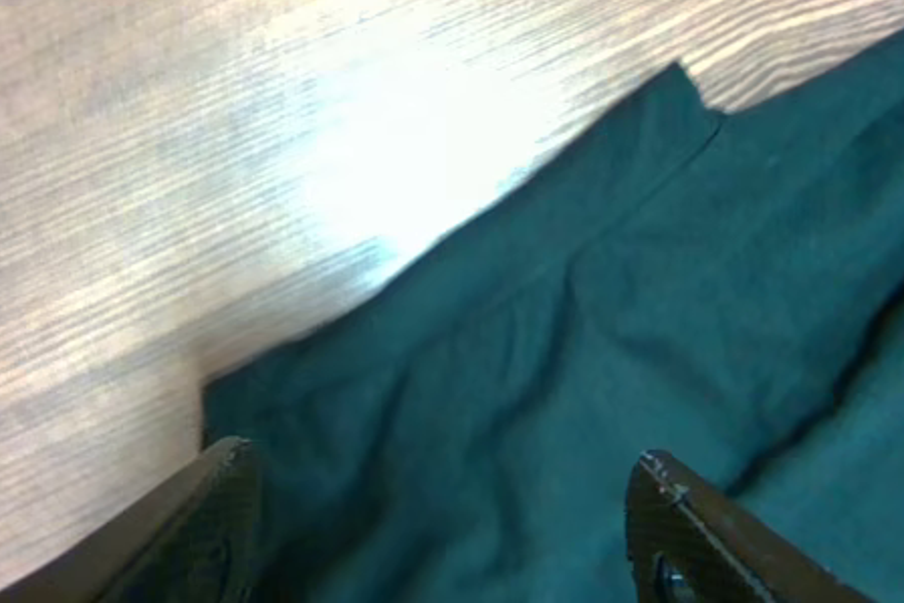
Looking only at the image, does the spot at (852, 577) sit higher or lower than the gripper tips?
In the image, the spot at (852, 577) appears lower than the gripper tips.
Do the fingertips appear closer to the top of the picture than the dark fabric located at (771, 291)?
No.
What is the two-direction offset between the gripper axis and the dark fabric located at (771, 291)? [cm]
It's 12.3 centimeters to the right and 5.4 centimeters down in the gripper's frame.
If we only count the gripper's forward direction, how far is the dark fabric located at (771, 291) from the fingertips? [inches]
About 5.7 inches.
